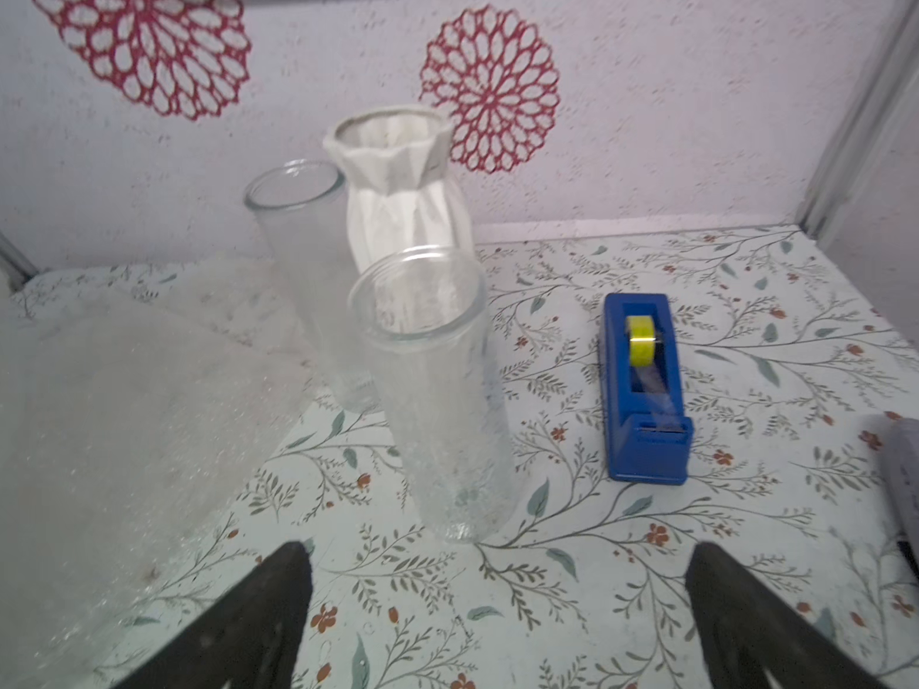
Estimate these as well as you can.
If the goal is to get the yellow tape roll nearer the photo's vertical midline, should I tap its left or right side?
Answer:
right
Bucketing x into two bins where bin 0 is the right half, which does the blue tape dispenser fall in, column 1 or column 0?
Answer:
column 0
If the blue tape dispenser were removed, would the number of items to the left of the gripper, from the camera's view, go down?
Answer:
no
